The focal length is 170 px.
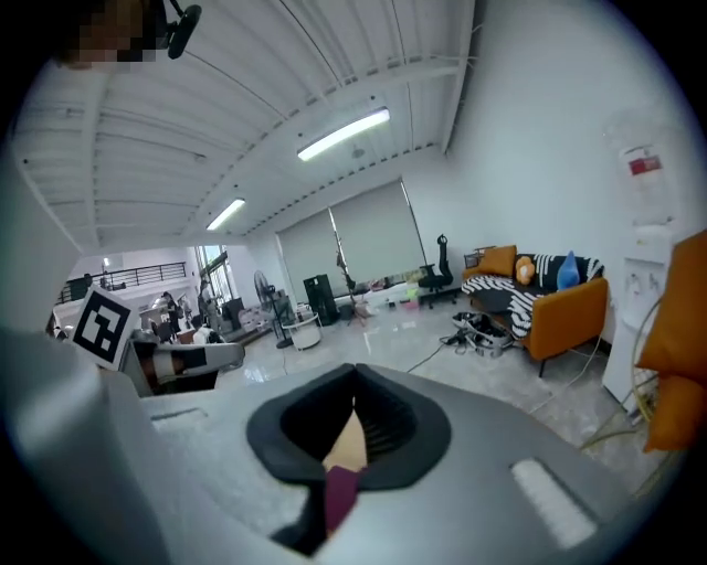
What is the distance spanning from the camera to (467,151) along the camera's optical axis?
201.2 cm

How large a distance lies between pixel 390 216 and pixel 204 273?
6552 mm

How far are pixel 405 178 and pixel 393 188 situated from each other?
1.154ft

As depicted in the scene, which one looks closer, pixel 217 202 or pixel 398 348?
pixel 398 348

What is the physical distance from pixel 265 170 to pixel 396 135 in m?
2.376

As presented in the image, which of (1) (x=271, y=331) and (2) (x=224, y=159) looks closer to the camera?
(2) (x=224, y=159)

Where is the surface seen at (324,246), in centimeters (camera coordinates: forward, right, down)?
(423.5, -83.1, -102.2)

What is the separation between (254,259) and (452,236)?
5.497 metres

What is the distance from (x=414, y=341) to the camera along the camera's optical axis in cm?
195.1

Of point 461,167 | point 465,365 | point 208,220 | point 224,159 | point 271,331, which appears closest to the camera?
point 465,365

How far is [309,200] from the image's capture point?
393.3cm

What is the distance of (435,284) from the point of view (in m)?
2.947

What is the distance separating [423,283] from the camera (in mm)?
3054

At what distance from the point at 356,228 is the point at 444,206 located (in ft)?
6.631

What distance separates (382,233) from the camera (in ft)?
12.166

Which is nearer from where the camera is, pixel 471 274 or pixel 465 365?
pixel 465 365

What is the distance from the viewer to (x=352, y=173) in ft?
11.285

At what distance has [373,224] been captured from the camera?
373.0 cm

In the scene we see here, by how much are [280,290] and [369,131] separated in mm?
4322

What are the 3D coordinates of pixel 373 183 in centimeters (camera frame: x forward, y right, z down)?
(341.6, 39.4, -230.2)

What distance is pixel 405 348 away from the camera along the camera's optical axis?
1866 mm

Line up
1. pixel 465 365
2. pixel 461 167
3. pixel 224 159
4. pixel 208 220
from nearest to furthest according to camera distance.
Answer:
1. pixel 465 365
2. pixel 224 159
3. pixel 461 167
4. pixel 208 220

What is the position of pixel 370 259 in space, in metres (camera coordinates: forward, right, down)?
(3.918, 0.337, -0.619)
